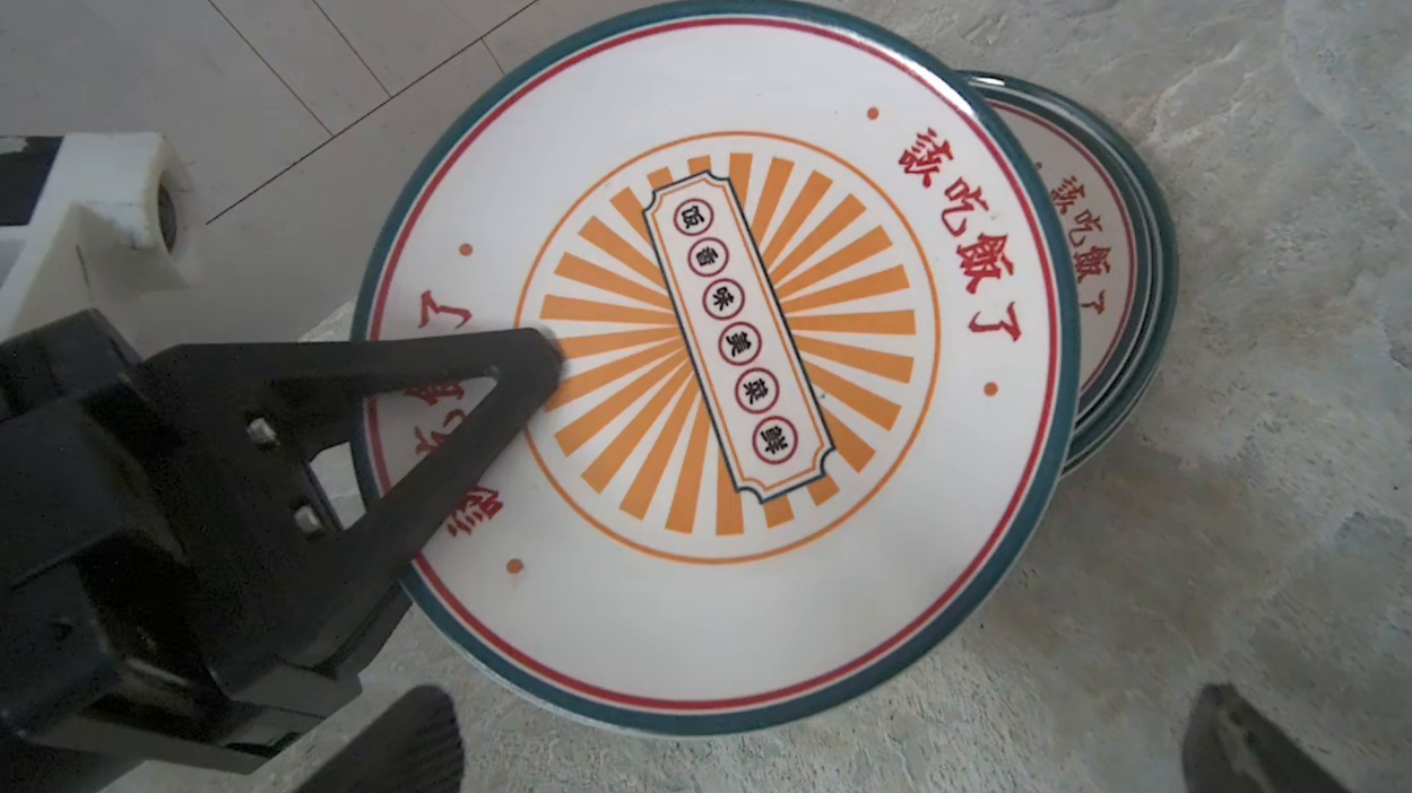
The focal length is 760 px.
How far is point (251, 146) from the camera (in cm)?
40.8
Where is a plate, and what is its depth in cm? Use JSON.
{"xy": [732, 191], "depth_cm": 21.4}
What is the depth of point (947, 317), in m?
0.191
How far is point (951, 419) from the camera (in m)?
0.181
